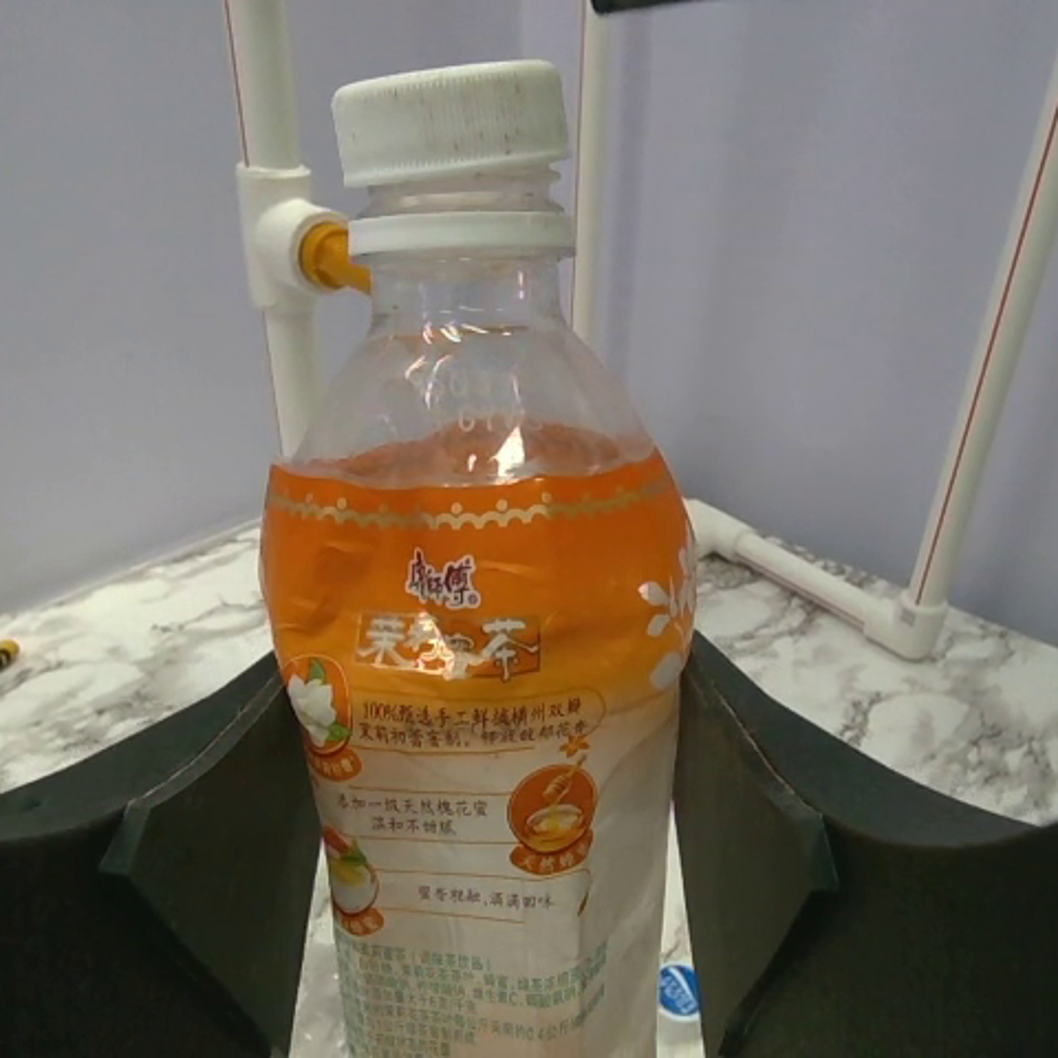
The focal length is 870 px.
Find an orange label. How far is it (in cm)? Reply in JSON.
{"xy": [481, 644], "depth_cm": 10.1}
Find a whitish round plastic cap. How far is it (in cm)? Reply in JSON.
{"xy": [492, 115], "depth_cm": 10.1}
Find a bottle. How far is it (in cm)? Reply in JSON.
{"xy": [481, 552], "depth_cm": 10.0}
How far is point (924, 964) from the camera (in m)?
0.05
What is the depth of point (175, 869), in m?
0.08
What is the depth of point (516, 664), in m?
0.10
